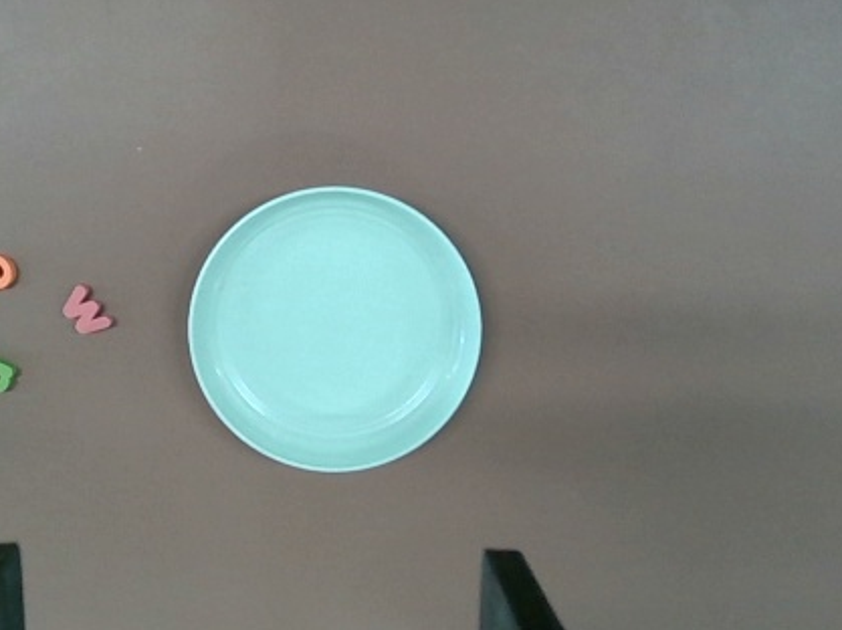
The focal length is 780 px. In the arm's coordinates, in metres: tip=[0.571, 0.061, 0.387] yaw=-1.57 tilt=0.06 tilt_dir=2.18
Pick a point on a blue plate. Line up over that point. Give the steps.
Blue plate: pixel (334, 313)
Spot straight below the gripper: (314, 285)
Offset right in the picture: about 0.014 m
Offset up in the picture: about -0.020 m
Picture right, in the arm's axes = (cos(yaw), sin(yaw)) = (cos(-1.57), sin(-1.57)) = (0.001, -1.000)
Picture up, in the arm's axes = (-sin(yaw), cos(yaw)) = (1.000, 0.001)
Move = offset right * picture right + offset up * picture up = 0.014 * (0.001, -1.000) + (-0.020) * (1.000, 0.001) = (-0.020, -0.014) m
New position = tip + move = (0.571, 0.061) + (-0.020, -0.014) = (0.551, 0.047) m
Length of the move = sqrt((-0.020)^2 + (-0.014)^2) = 0.024 m
Lined up already (within 0.02 m)? 0.024 >= 0.02, so no
